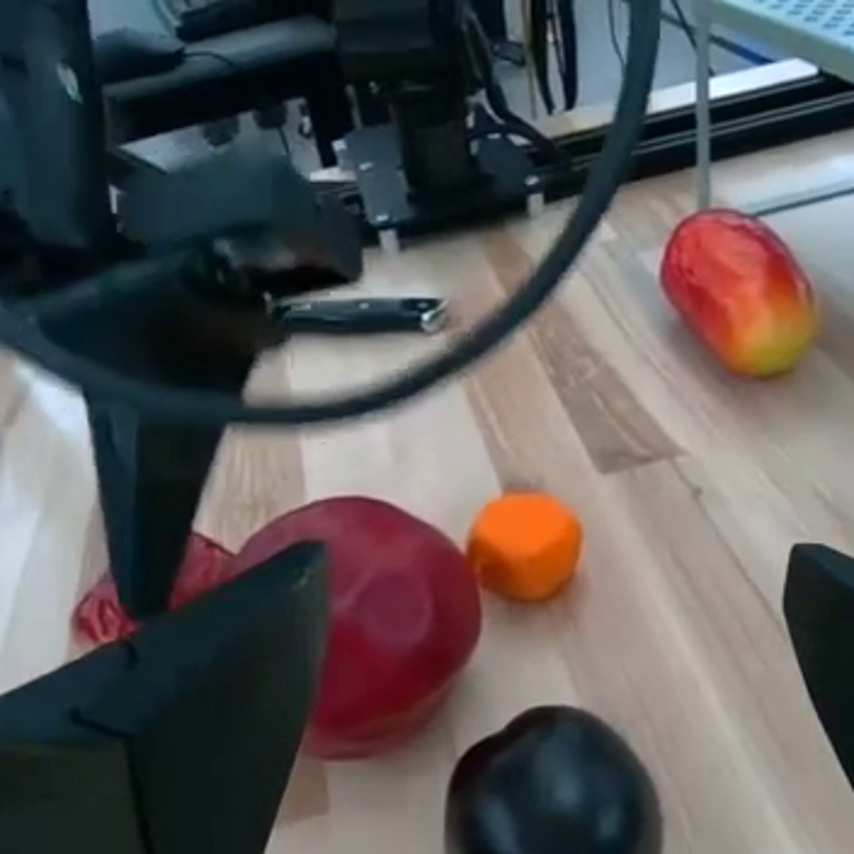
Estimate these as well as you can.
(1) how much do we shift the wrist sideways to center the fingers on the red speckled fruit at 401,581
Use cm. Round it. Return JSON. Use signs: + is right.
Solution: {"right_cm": -4}
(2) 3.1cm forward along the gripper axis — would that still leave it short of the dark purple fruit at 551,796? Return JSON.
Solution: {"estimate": true}
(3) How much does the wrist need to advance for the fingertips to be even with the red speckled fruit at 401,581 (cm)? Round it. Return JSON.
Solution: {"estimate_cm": 11}
